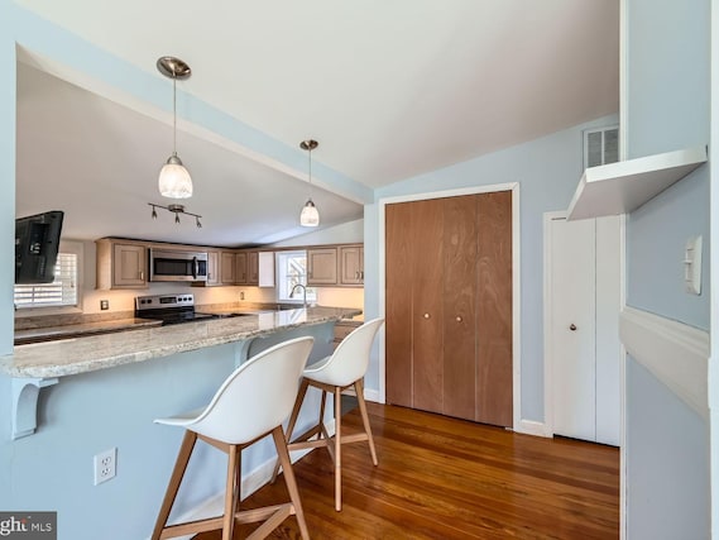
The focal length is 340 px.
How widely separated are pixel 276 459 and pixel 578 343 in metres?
2.47

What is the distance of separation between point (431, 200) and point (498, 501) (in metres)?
2.47

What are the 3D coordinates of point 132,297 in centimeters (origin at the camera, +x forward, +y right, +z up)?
(437, -285, -35)

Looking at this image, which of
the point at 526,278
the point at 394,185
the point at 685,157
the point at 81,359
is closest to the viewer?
the point at 685,157

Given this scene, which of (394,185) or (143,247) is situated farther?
(143,247)

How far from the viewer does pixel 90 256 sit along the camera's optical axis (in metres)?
3.95

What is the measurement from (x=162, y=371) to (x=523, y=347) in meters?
2.67

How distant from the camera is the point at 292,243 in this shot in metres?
5.47

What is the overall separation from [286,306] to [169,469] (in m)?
3.96

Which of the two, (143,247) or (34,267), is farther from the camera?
(143,247)

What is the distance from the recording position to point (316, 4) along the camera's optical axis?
1.32 metres

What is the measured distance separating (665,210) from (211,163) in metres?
2.78

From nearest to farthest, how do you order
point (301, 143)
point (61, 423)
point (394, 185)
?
1. point (61, 423)
2. point (301, 143)
3. point (394, 185)

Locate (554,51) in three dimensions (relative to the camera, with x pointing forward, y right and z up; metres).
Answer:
(1.71, 1.02, 1.14)

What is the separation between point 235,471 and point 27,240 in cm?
122

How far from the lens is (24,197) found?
2.66 m

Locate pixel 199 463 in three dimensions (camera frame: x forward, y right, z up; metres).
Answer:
(1.77, -0.82, -0.99)

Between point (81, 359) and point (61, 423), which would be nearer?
point (81, 359)

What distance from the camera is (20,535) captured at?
1.16 meters

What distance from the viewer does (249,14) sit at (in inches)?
52.5

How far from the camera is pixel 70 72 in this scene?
1.37m

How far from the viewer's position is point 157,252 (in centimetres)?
432

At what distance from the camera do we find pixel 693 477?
2.15ft
